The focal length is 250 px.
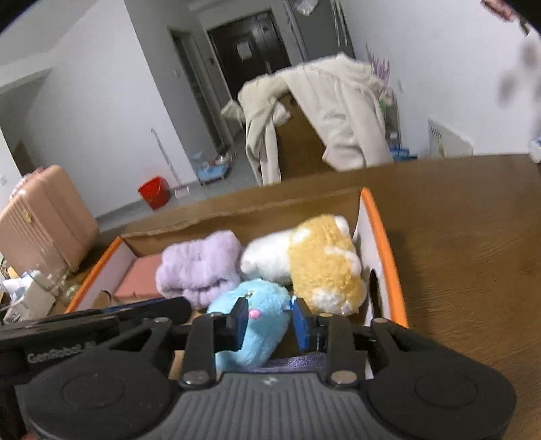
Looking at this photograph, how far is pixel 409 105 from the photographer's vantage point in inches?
46.24

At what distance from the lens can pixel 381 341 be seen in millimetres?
77

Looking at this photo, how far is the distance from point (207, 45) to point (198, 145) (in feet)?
7.391

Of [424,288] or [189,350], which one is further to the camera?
[424,288]

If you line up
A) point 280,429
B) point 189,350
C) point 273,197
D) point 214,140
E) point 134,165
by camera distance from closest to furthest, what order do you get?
point 280,429
point 189,350
point 273,197
point 134,165
point 214,140

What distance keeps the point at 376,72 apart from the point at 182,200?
2.271 meters

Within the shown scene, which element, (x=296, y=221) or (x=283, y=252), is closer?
(x=283, y=252)

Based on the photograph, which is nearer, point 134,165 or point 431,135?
point 431,135

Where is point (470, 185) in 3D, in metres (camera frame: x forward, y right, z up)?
(0.278, 0.294, 0.087)

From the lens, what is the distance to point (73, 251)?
1.356 feet

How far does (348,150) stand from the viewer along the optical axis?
0.788 m

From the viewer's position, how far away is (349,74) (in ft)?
2.181

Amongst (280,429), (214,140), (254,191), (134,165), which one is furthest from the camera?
(214,140)

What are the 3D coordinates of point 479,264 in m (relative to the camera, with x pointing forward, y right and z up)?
(0.189, 0.208, -0.020)

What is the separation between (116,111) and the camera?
209.0 centimetres

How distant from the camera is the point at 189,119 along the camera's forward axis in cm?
259.6

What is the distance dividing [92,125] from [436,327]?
3355mm

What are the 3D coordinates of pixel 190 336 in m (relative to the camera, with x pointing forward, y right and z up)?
(0.080, -0.028, -0.032)

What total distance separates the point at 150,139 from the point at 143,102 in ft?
1.418

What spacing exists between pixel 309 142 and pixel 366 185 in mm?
568

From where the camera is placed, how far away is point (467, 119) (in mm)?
638

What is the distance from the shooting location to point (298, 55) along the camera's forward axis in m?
3.285

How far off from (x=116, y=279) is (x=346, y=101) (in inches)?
32.09
